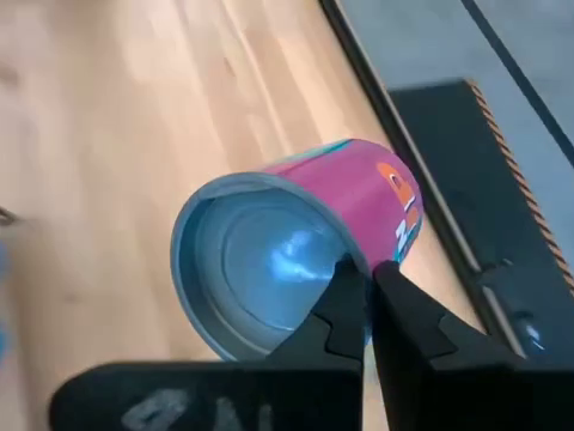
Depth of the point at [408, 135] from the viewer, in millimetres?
577mm.
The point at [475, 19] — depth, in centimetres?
184.0cm.
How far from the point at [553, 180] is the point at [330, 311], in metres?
1.880m.
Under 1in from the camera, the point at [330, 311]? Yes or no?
No.
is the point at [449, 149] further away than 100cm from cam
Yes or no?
Yes.
